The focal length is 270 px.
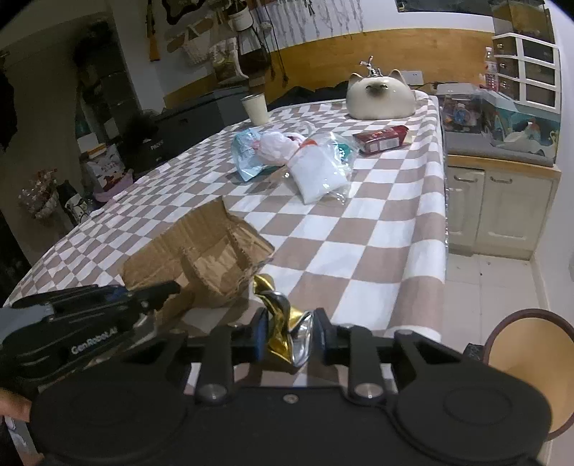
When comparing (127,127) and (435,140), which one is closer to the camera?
(435,140)

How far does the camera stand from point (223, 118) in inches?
60.98

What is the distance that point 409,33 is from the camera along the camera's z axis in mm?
1021

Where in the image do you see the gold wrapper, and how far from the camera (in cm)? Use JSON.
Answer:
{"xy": [283, 323], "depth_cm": 12.6}

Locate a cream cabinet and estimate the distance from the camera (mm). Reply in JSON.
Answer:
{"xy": [502, 208], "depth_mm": 891}

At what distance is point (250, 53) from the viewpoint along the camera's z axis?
1.459 m

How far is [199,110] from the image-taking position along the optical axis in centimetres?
154.7

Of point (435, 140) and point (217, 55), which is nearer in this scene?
point (435, 140)

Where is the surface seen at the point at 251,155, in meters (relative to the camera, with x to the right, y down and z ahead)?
(-0.067, -0.150, 0.407)

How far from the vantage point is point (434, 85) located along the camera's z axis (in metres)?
1.075

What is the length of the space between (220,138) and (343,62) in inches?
42.38

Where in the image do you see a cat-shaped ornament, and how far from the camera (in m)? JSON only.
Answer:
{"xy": [380, 97], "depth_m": 0.527}

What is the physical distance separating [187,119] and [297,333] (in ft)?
6.351

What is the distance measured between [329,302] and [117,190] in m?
2.389

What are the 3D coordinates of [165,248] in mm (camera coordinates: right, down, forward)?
(-98, 0, 189)

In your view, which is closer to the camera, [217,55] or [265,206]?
[265,206]

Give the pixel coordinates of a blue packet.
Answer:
[245,150]

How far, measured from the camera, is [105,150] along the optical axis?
1.886 metres

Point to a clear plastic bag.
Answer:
(319, 169)

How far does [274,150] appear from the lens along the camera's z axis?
34.8 cm

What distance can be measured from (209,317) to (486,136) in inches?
49.82

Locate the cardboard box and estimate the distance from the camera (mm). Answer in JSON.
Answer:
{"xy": [208, 251], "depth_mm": 204}

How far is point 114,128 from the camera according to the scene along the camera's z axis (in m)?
1.822
